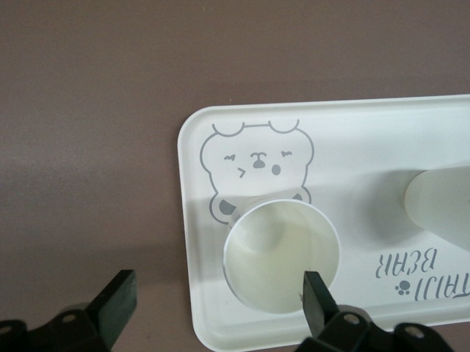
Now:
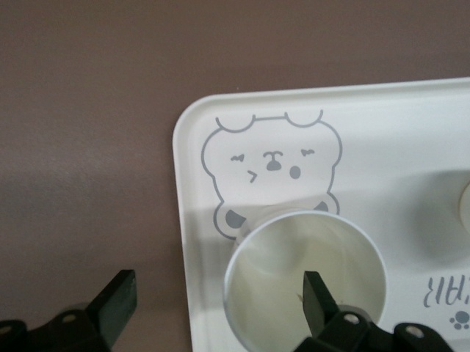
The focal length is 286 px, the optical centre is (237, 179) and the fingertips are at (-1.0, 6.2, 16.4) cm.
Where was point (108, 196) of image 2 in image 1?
[121, 187]
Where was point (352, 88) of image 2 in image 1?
[322, 103]
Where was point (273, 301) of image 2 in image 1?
[257, 272]
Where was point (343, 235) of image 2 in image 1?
[313, 220]
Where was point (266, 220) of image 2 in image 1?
[253, 207]
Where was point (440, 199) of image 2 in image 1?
[390, 192]
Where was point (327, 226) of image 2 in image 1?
[300, 213]
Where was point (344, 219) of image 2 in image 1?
[314, 207]
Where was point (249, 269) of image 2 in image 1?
[238, 248]
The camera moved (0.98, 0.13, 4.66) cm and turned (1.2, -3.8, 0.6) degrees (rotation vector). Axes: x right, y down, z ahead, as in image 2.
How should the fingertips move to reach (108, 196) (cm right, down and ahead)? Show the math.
Match in image 1: (121, 187)
Lens distortion: small
With the camera's turn undone = (121, 187) rotated by (-1.2, 3.8, -0.6) degrees = (143, 194)
Parallax in x = 143 - 108 = 35 px
Pixels from centre = 143 - 237 = -94 px
Depth = (focal length * move right - pixels from centre * move ahead) / parallax = (286 * 0.98 - (-94) * 4.66) / 35 = (280.28 - (-438.04)) / 35 = 718.32 / 35 = 20.5 cm
Right of the camera = (x - centre x) * depth / focal length = (108 - 237) * 20.5 / 286 = -9.2 cm
Down from the camera = (y - centre y) * depth / focal length = (196 - 179) * 20.5 / 286 = 1.2 cm
Offset = (right, down, depth) - fingertips = (-9.2, 1.2, 20.5) - (-1.0, 6.2, 16.4) = (-8.2, -5.0, 4.1) cm
Is that point where the fingertips would close? no
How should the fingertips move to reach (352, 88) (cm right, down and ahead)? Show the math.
Match in image 1: (322, 103)
Lens distortion: small
With the camera's turn undone = (322, 103) rotated by (-1.2, 3.8, -0.6) degrees = (342, 107)
Parallax in y = 107 - 88 = 19 px
Pixels from centre = 107 - 179 = -72 px
Depth = (focal length * move down - pixels from centre * move ahead) / parallax = (286 * 0.13 - (-72) * 4.66) / 19 = (37.18 - (-335.52)) / 19 = 372.7 / 19 = 19.6 cm
Right of the camera = (x - centre x) * depth / focal length = (352 - 237) * 19.6 / 286 = 7.9 cm
Down from the camera = (y - centre y) * depth / focal length = (88 - 179) * 19.6 / 286 = -6.2 cm
Offset = (right, down, depth) - fingertips = (7.9, -6.2, 19.6) - (-1.0, 6.2, 16.4) = (8.9, -12.4, 3.2) cm
Is that point where the fingertips would close? no
